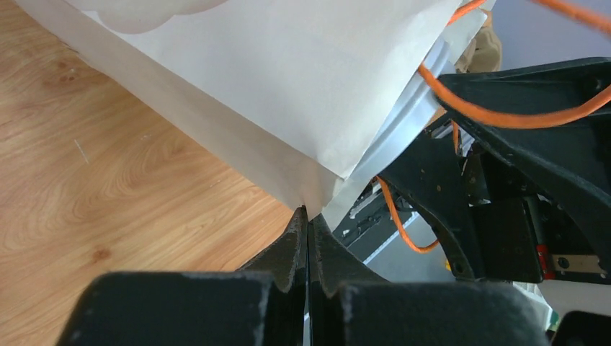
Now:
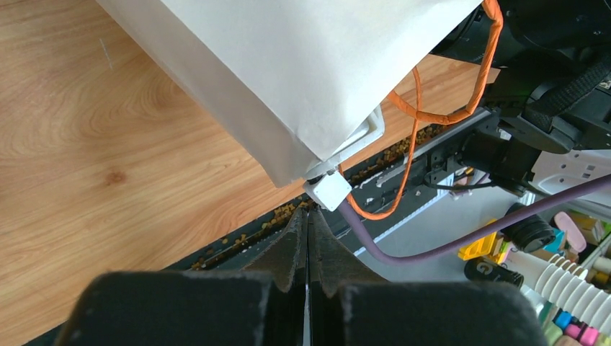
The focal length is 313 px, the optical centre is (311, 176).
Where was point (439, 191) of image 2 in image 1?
[412, 213]
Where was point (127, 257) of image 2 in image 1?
hidden
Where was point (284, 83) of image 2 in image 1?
moved
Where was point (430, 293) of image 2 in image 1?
on the gripper
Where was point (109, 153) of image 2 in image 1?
[93, 235]
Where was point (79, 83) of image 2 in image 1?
[60, 180]
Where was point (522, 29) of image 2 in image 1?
moved
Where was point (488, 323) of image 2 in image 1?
on the gripper
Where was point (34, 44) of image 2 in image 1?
[17, 156]
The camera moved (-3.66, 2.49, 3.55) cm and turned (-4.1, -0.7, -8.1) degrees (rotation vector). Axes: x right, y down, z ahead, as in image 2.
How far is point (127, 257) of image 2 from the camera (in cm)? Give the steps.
Match in image 1: hidden, so can't triangulate
Estimated depth ≈ 31.0 cm
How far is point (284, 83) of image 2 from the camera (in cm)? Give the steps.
Match in image 1: it moved, so can't triangulate
Estimated depth ≈ 10.9 cm
